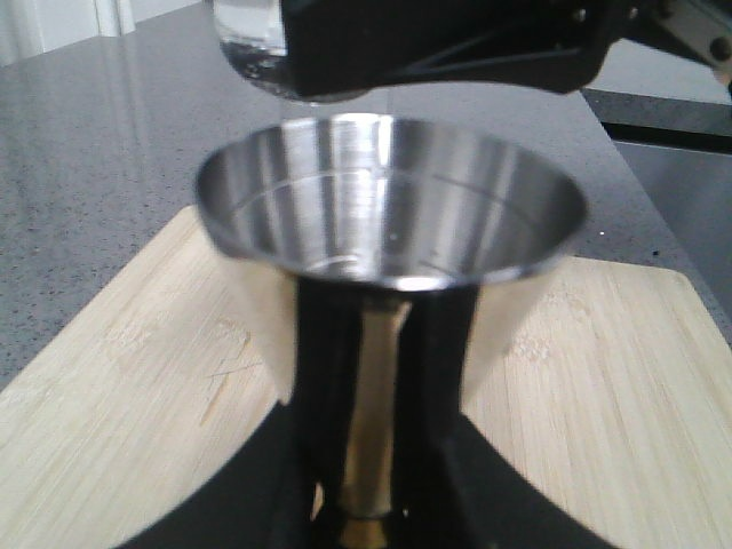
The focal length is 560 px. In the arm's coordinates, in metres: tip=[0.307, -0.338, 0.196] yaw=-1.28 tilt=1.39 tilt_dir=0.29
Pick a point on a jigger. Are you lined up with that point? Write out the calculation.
Jigger: pixel (390, 245)
Going straight down, the gripper lands at: (364, 411)
Gap right in the image ≈ 0.002 m
Gap up in the image ≈ -0.008 m (measured parallel to the ground, though from here the point appears above the landing spot)
Image right, in the arm's axes = (cos(yaw), sin(yaw)) = (cos(-1.28), sin(-1.28)) = (0.287, -0.958)
Image up, in the arm's axes = (-sin(yaw), cos(yaw)) = (0.958, 0.287)
Move = gap right · image right + gap up · image up = 0.002 · (0.287, -0.958) + (-0.008) · (0.958, 0.287) = (-0.007, -0.004) m
New position = tip + move = (0.307, -0.338) + (-0.007, -0.004) = (0.300, -0.342) m
Length of the move = √((-0.007)² + (-0.004)²) = 0.008 m
Lined up (within 0.02 m)? 0.008 < 0.02, so yes
